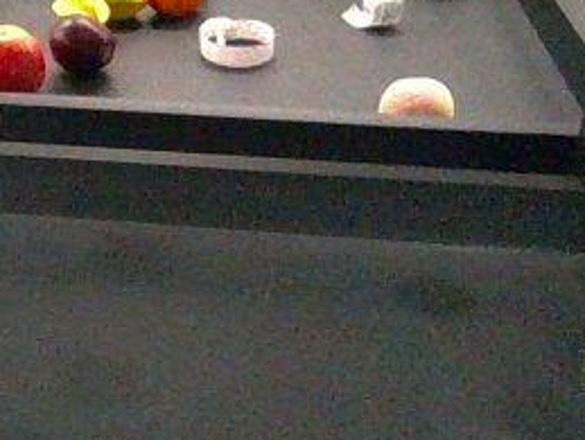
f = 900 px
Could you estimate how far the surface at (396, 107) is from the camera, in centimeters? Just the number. 102.7
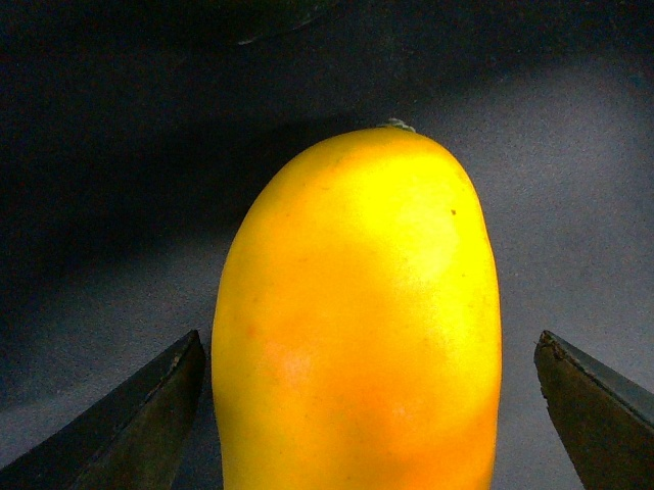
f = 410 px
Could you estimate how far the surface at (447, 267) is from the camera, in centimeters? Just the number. 7.1
